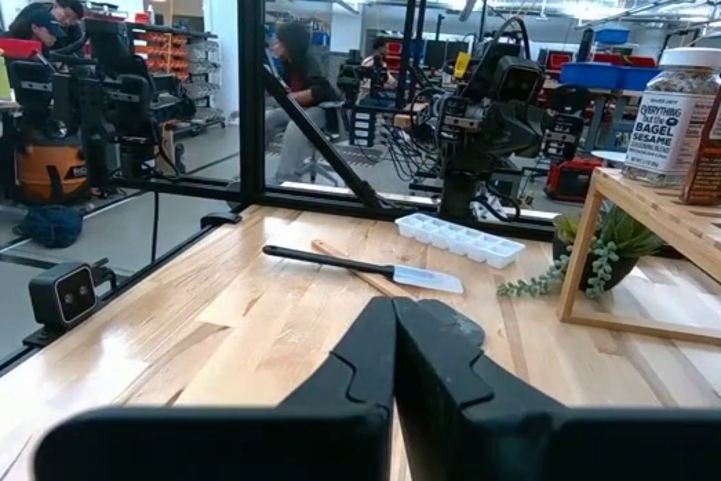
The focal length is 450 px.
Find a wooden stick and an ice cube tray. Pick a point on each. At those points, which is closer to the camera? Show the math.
Wooden stick: at (377, 281), depth ≈ 53.4 cm
Ice cube tray: at (487, 248), depth ≈ 63.3 cm
Comparison: 53.4 < 63.3
Closer to the camera: wooden stick
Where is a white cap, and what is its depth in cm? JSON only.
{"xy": [702, 57], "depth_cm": 33.4}
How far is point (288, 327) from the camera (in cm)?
44.5
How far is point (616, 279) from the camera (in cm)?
54.8
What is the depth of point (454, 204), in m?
0.743
